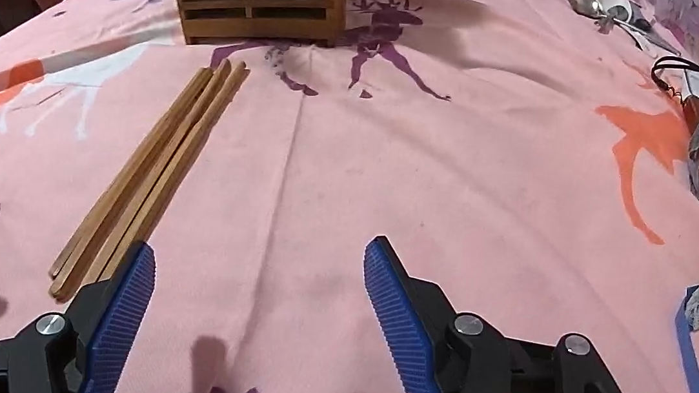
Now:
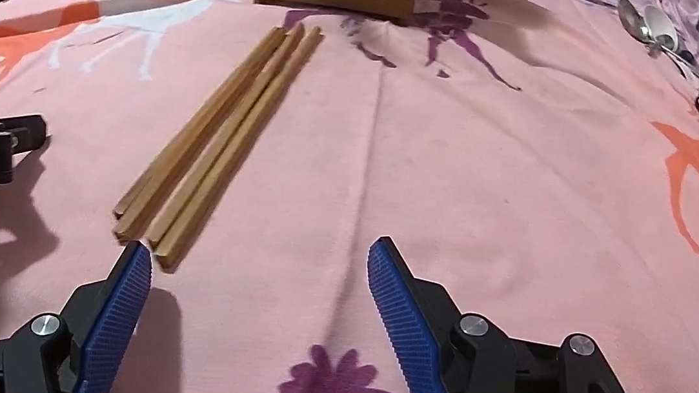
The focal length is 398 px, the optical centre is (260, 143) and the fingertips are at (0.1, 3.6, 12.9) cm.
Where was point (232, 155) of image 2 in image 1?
[150, 209]
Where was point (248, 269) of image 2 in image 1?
[163, 318]
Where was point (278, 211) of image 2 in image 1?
[190, 261]
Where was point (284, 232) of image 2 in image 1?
[195, 281]
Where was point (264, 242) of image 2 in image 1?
[177, 292]
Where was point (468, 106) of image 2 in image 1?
[388, 126]
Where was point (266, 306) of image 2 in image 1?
[180, 352]
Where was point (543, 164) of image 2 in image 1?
[465, 178]
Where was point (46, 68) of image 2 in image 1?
out of view
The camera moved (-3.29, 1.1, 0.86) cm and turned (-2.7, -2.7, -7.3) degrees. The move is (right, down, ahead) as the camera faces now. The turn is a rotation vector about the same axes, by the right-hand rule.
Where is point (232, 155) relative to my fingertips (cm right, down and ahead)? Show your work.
In image 1: (150, 209)
Lens distortion: small
Corrected for the turn = (150, 209) rotated by (2.7, 2.7, 7.3) degrees = (164, 176)
Disparity in x = 164 - 232 = -68 px
Pixels from centre = 164 - 260 = -96 px
Depth = (focal length * move right - pixels from centre * move ahead) / disparity = (398 * (-3.29) - (-96) * 0.86) / (-68) = (-1309.42 - (-82.56)) / (-68) = -1226.86 / (-68) = 18.0 cm
Right of the camera = (x - centre x) * depth / focal length = (232 - 260) * 18.0 / 398 = -1.3 cm
Down from the camera = (y - centre y) * depth / focal length = (155 - 143) * 18.0 / 398 = 0.5 cm
Offset = (right, down, depth) - fingertips = (-1.3, 0.5, 18.0) - (0.1, 3.6, 12.9) = (-1.4, -3.1, 5.1) cm
If I closed now, would that point be between the fingertips? no
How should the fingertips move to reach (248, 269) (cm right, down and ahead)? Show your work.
In image 1: (163, 318)
Lens distortion: too large to triangulate
Depth: about 12.8 cm
Right of the camera = (x - centre x) * depth / focal length = (248 - 260) * 12.8 / 398 = -0.4 cm
Down from the camera = (y - centre y) * depth / focal length = (269 - 143) * 12.8 / 398 = 4.1 cm
Offset = (right, down, depth) - fingertips = (-0.4, 4.1, 12.8) - (0.1, 3.6, 12.9) = (-0.5, 0.5, -0.1) cm
If I closed now, would that point be between the fingertips? yes
